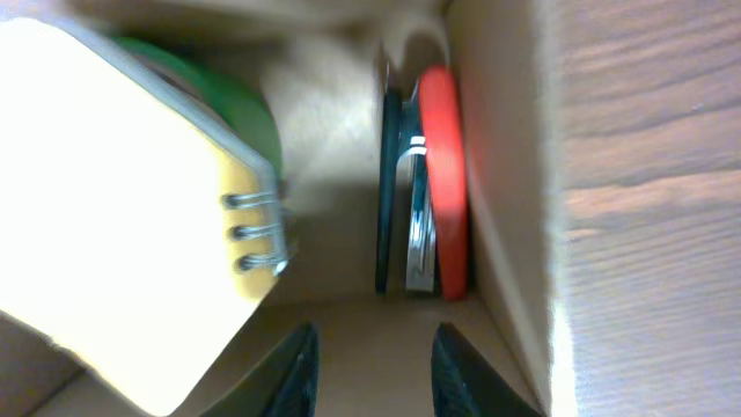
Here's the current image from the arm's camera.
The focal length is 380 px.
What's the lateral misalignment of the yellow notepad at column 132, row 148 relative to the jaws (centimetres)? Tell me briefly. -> Probably 5.6 centimeters to the left.
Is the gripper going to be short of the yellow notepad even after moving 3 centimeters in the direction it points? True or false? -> False
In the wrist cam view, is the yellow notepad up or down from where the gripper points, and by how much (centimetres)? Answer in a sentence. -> It's 4.6 centimeters up.
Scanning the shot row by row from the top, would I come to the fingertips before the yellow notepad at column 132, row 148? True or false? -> False.
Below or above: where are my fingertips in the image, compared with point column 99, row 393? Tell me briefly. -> In the image, the fingertips are above point column 99, row 393.
